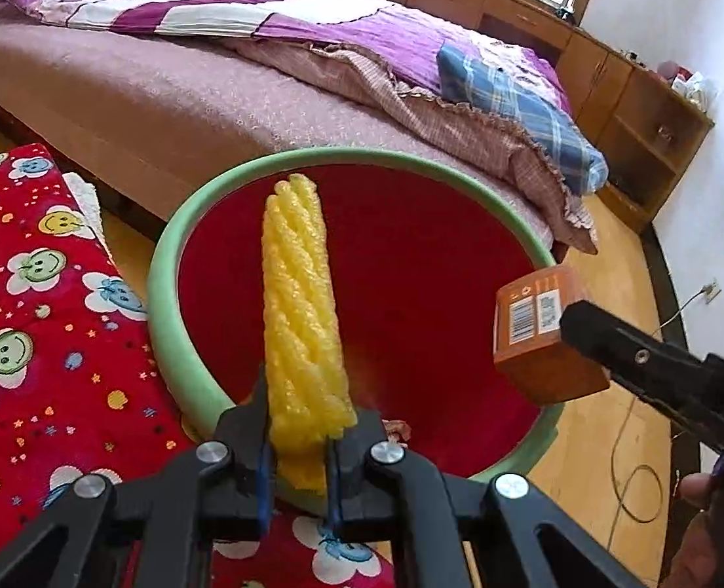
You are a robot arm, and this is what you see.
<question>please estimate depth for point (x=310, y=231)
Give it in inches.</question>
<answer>About 4.4 in.</answer>
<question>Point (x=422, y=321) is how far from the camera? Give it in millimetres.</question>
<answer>About 352 mm.</answer>
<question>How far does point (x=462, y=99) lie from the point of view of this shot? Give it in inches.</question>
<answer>About 22.2 in.</answer>
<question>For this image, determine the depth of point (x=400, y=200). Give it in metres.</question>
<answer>About 0.301 m.</answer>
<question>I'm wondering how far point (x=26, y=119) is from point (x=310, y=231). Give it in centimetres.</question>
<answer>About 127.9 cm.</answer>
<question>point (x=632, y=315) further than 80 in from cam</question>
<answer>Nope.</answer>
